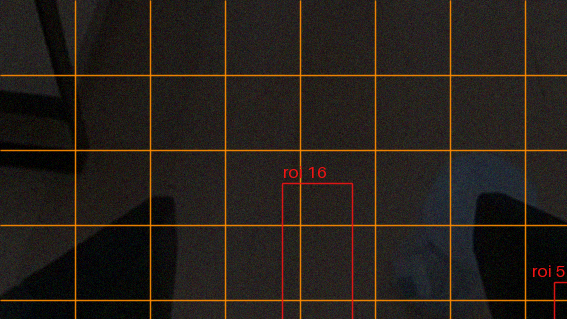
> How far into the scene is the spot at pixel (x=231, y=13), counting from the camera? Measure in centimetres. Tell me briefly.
32.1 cm.
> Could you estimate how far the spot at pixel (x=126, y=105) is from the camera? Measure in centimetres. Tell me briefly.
The depth is 28.4 cm.
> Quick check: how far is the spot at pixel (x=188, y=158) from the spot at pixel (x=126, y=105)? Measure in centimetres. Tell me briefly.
That's roughly 3.9 cm.
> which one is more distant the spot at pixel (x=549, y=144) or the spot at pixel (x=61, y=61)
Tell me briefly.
The more distant is the spot at pixel (x=549, y=144).
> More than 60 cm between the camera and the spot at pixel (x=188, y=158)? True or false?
false
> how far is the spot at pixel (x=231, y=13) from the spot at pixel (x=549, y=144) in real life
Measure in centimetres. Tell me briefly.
The distance is about 16.2 cm.
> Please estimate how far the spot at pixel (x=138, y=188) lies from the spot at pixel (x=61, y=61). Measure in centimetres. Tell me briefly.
They're about 6.3 cm apart.
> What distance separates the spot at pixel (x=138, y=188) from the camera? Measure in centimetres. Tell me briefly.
The depth is 26.2 cm.
